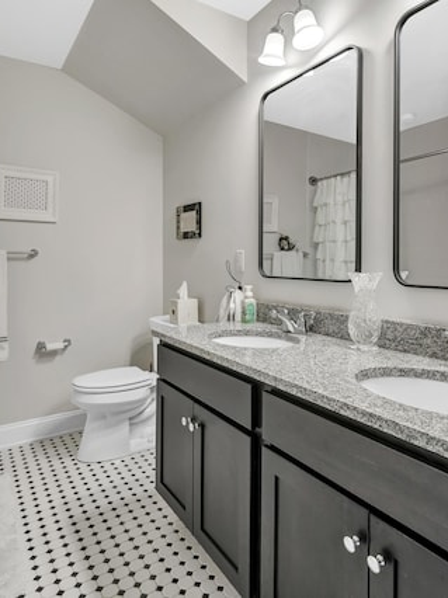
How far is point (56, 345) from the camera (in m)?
2.65
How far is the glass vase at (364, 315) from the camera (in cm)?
141.9
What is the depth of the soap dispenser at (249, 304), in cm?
204.7
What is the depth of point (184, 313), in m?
2.48
